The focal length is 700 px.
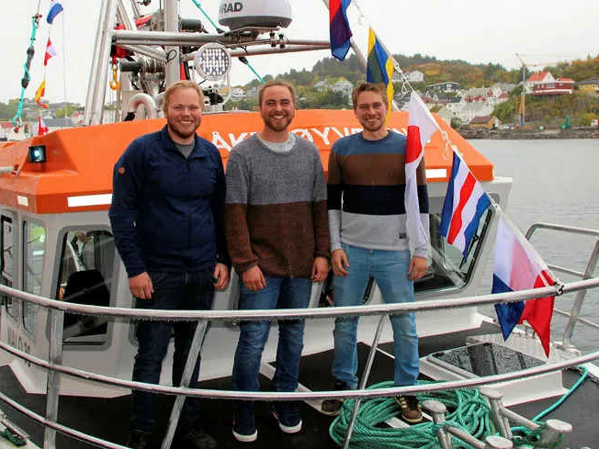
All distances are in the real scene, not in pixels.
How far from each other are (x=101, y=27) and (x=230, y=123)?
2.09m

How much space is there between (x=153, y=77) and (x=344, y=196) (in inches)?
174

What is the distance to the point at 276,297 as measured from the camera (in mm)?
3640

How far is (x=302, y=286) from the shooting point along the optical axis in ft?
12.1

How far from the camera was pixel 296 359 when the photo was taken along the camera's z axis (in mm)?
3730

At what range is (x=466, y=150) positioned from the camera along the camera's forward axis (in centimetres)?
519

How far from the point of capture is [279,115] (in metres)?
3.45

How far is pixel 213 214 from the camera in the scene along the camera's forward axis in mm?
3557

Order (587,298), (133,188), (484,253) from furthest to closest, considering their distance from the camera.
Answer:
(587,298)
(484,253)
(133,188)

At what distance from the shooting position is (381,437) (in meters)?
3.42

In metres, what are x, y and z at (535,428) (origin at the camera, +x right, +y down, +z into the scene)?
(1.07, 0.92, 3.16)

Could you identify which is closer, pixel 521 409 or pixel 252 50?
pixel 521 409

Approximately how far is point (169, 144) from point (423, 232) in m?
1.36

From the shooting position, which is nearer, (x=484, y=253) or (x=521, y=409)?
(x=521, y=409)

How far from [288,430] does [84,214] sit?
1704 mm

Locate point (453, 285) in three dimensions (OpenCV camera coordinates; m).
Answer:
(1.21, 0.48, 5.52)

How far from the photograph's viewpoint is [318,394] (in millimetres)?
2696

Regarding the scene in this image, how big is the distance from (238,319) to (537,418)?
6.72 feet

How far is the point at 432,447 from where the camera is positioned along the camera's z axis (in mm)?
3290

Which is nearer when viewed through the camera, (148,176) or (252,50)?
(148,176)

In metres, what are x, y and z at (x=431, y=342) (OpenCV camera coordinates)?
(0.99, 0.89, 5.27)

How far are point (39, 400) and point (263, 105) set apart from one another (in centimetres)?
239

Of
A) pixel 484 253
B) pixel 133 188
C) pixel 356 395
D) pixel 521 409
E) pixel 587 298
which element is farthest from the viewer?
pixel 587 298
